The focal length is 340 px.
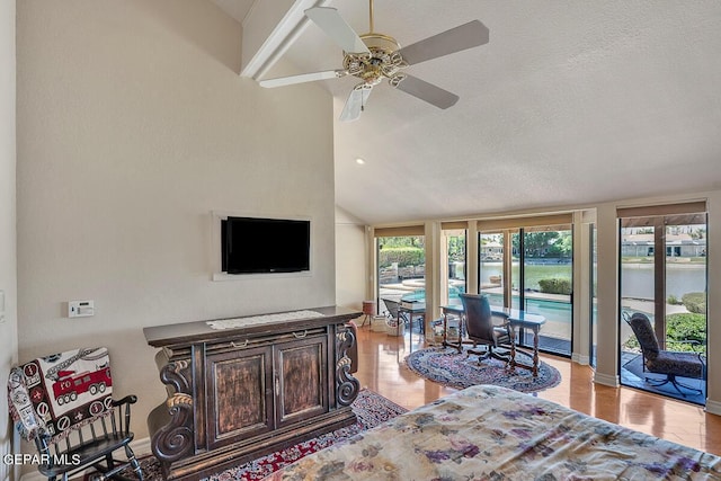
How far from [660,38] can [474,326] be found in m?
3.49

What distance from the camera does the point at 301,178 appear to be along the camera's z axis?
335cm

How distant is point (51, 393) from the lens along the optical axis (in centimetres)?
207

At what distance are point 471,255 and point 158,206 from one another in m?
5.05

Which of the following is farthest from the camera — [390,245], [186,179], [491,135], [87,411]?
[390,245]

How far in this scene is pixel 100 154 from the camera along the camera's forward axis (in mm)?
2453

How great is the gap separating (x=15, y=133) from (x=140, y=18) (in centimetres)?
123

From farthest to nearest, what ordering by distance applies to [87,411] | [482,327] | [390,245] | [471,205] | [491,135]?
[390,245], [471,205], [482,327], [491,135], [87,411]

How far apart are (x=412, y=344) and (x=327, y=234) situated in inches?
129

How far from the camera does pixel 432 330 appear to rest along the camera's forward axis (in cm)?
605

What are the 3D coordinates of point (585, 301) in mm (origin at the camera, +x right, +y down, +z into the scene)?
(3224, 873, 4848)

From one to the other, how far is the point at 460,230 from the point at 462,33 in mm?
5054

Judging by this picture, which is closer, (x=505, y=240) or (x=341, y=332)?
(x=341, y=332)

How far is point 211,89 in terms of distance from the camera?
288 centimetres

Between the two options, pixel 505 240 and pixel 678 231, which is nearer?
pixel 678 231

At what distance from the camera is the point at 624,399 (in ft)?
12.0

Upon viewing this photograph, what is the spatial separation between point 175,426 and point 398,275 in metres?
5.73

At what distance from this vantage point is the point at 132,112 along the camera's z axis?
101 inches

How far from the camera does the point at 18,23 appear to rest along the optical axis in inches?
87.6

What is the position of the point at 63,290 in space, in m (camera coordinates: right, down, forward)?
(-2.05, 0.34, 2.33)

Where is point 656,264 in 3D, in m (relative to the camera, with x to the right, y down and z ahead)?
(3.56, 0.28, 4.07)

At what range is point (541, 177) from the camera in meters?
4.02

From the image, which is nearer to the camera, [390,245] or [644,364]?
[644,364]
